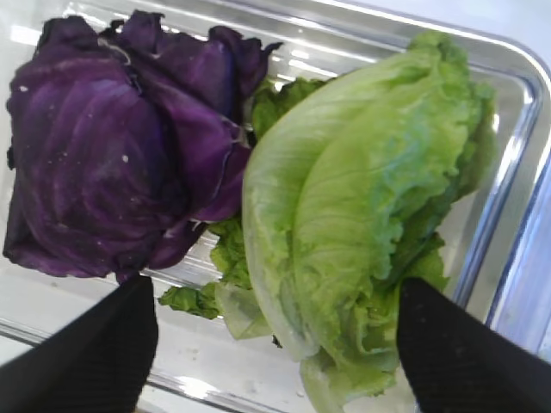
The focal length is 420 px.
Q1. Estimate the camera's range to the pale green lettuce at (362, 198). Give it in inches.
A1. approx. 4.7 inches

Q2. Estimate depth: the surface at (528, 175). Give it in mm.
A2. approx. 177 millimetres

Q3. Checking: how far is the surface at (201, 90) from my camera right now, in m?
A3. approx. 0.157 metres

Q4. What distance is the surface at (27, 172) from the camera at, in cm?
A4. approx. 16.4 centimetres

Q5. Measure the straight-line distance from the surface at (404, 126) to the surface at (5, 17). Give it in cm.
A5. approx. 18.6 centimetres

